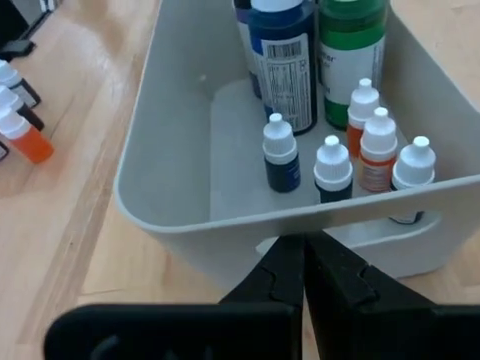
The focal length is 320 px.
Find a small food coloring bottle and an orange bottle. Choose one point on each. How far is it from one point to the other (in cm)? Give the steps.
Small food coloring bottle: pixel (281, 159), depth ~ 16.7 cm
Orange bottle: pixel (32, 144), depth ~ 21.7 cm
Offset across the image ~ 16.7 cm
Depth offset = 21.7 - 16.7 = 5.0 cm
Straight-line distance = sqrt(offset across the image**2 + depth offset**2) = sqrt(16.7**2 + 5.0**2) = 17.4 cm
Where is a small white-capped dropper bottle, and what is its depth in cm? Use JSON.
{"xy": [414, 168], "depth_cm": 13.3}
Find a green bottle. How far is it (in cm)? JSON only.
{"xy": [352, 18], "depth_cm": 15.9}
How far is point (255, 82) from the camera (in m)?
0.236
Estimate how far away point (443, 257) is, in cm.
13.1
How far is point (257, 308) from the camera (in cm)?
3.5
